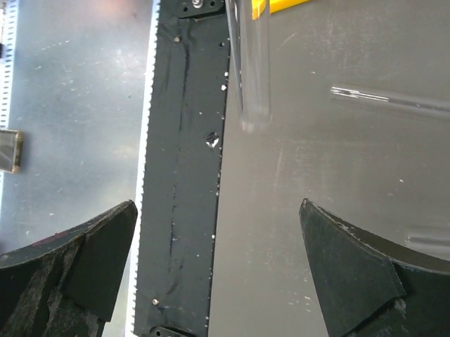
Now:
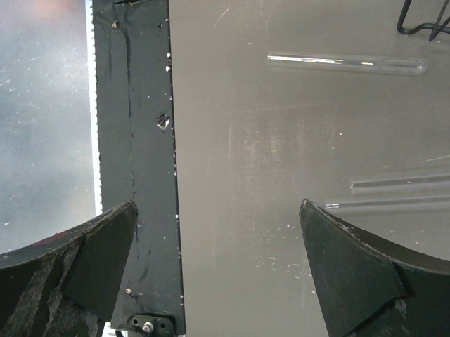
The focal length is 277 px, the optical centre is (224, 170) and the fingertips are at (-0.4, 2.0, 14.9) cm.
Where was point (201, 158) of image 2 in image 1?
[246, 182]
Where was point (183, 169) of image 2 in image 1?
[226, 191]
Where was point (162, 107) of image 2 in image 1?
[212, 125]
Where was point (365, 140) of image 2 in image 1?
[430, 192]
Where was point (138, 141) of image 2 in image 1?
[184, 156]
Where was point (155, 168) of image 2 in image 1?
[197, 184]
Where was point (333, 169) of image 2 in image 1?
[388, 217]
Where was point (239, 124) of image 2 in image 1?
[290, 154]
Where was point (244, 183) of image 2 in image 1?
[287, 215]
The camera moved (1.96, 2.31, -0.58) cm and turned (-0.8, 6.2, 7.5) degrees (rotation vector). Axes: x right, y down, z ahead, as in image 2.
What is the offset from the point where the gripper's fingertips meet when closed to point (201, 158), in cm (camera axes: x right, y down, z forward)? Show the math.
Match in image 1: (246, 182)
Lens distortion: small
Without the rotation = (246, 182) rotated by (0.8, -6.2, -7.5) degrees = (217, 177)
Parallax in y = 177 − 158 = 19 px
Pixels from centre = 177 − 170 = 7 px
Depth = (focal length × move down − pixels from centre × move ahead) / parallax = (277 × 2.31 − 7 × (-0.58)) / 19 = (639.87 − (-4.06)) / 19 = 643.93 / 19 = 33.9 cm
Right of the camera = (x − centre x) × depth / focal length = (201 − 224) × 33.9 / 277 = -2.8 cm
Down from the camera = (y − centre y) × depth / focal length = (158 − 170) × 33.9 / 277 = -1.5 cm
From the fingertips = (right, down, depth) − fingertips = (-2.8, -1.5, 33.9) − (-0.4, 2.0, 14.9) = (-2.4, -3.5, 19.0) cm
Between the fingers? no
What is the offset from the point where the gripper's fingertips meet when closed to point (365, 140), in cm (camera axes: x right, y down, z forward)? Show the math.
Match in image 1: (430, 192)
Lens distortion: small
Without the rotation = (430, 192) rotated by (0.8, -6.2, -7.5) degrees = (388, 163)
Parallax in x = 388 − 365 = 23 px
Pixels from centre = 388 − 224 = 164 px
Depth = (focal length × move right − pixels from centre × move ahead) / parallax = (277 × 1.96 − 164 × (-0.58)) / 23 = (542.92 − (-95.12)) / 23 = 638.04 / 23 = 27.7 cm
Right of the camera ≈ 14.3 cm
Down from the camera ≈ -3.0 cm
From the fingertips = (right, down, depth) − fingertips = (14.3, -3.0, 27.7) − (-0.4, 2.0, 14.9) = (14.7, -5.0, 12.8) cm
Between the fingers? no
